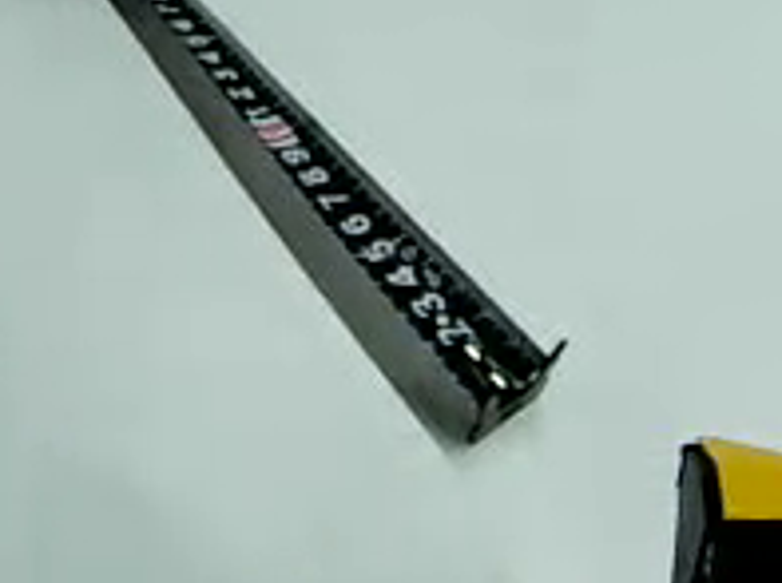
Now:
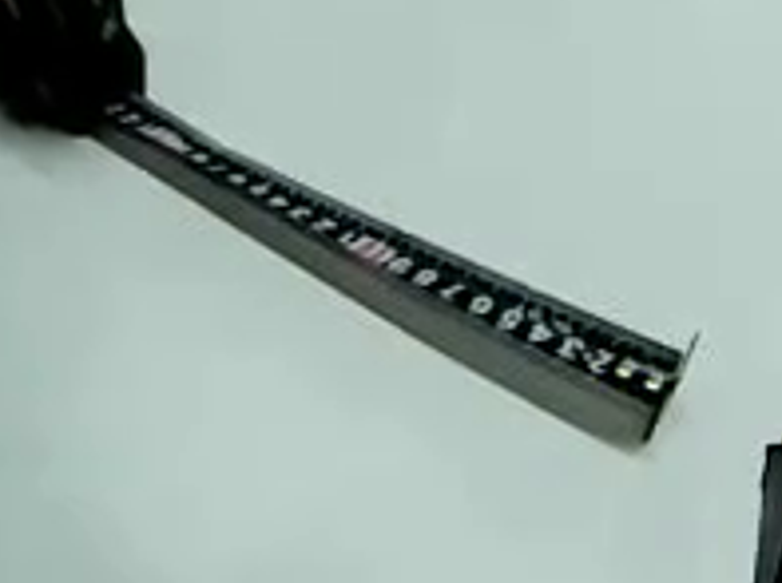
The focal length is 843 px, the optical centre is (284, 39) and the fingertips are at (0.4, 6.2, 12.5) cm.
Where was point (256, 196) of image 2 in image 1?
[194, 46]
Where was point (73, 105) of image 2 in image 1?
out of view
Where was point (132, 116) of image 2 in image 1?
out of view
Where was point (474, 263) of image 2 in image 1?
[369, 177]
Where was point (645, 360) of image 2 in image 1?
[501, 349]
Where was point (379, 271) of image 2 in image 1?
[270, 157]
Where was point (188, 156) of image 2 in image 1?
out of view
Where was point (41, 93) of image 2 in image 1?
out of view
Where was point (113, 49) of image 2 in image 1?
out of view
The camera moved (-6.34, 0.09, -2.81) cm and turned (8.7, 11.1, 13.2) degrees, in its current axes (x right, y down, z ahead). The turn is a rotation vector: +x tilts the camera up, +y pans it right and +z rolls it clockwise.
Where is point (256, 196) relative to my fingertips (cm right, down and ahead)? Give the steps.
Match in image 1: (194, 46)
Lens distortion: small
Without the rotation = (194, 46) rotated by (-8.7, -11.1, -13.2) degrees = (41, 219)
Shift in x = 41 - 256 = -215 px
Pixels from centre = 41 - 284 = -243 px
Depth = (focal length * move right - pixels from centre * move ahead) / shift = (843 * (-6.34) - (-243) * (-2.81)) / (-215) = (-5344.62 - 682.83) / (-215) = -6027.45 / (-215) = 28.0 cm
Right of the camera = (x - centre x) * depth / focal length = (256 - 284) * 28.0 / 843 = -0.9 cm
Down from the camera = (y - centre y) * depth / focal length = (196 - 39) * 28.0 / 843 = 5.2 cm
From the fingertips = (right, down, depth) - fingertips = (-0.9, 5.2, 28.0) - (0.4, 6.2, 12.5) = (-1.3, -1.0, 15.5) cm
Would the fingertips close on that exact spot? no
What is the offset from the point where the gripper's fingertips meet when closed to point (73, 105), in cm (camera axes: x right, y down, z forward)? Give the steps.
Match in image 1: out of view, so can't triangulate
Estimated depth ~ 32.5 cm
Right of the camera ~ -8.4 cm
Down from the camera ~ 2.6 cm
From the fingertips = (right, down, depth) - fingertips = (-8.4, 2.6, 32.5) - (0.4, 6.2, 12.5) = (-8.8, -3.6, 20.0) cm
Would the fingertips close on that exact spot? no
